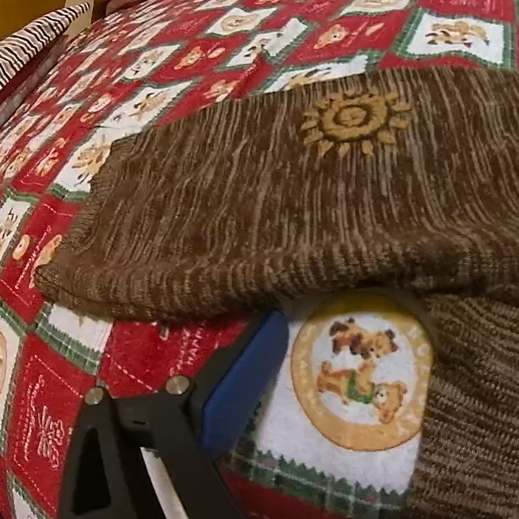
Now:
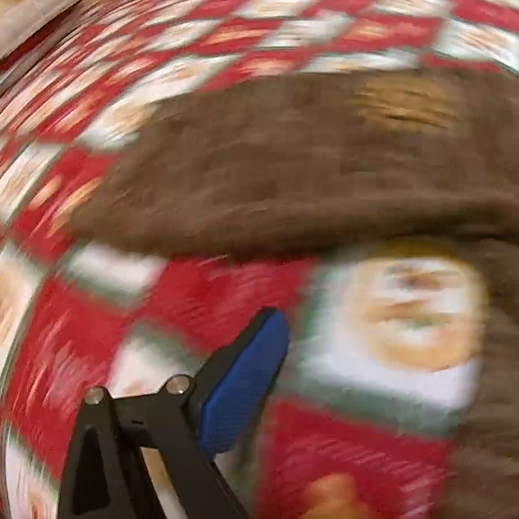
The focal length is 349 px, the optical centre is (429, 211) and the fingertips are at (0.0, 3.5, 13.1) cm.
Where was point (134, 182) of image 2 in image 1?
[95, 232]
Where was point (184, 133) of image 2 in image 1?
[143, 174]
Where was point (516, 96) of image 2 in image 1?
[488, 97]
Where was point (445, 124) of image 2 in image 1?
[397, 141]
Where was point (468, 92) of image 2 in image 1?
[430, 98]
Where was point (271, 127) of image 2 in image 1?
[222, 162]
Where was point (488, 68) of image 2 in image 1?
[455, 64]
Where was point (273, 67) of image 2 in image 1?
[231, 89]
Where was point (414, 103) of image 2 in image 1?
[363, 119]
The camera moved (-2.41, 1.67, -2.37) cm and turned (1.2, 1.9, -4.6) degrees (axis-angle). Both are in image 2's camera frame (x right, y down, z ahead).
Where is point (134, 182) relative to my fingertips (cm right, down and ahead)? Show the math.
In image 1: (95, 232)
Lens distortion: too large to triangulate
Depth by eye ≈ 14.3 cm
Right of the camera ≈ -16.6 cm
Down from the camera ≈ -1.6 cm
From the fingertips = (right, down, depth) - fingertips = (-16.6, -1.6, 14.3) - (0.0, 3.5, 13.1) = (-16.6, -5.1, 1.2) cm
If I closed now, would that point be between the fingertips? no
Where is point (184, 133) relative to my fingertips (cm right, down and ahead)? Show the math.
In image 1: (143, 174)
Lens distortion: too large to triangulate
Depth by eye ≈ 17.2 cm
Right of the camera ≈ -15.1 cm
Down from the camera ≈ -4.8 cm
From the fingertips = (right, down, depth) - fingertips = (-15.1, -4.8, 17.2) - (0.0, 3.5, 13.1) = (-15.1, -8.3, 4.1) cm
If I closed now, would that point be between the fingertips? no
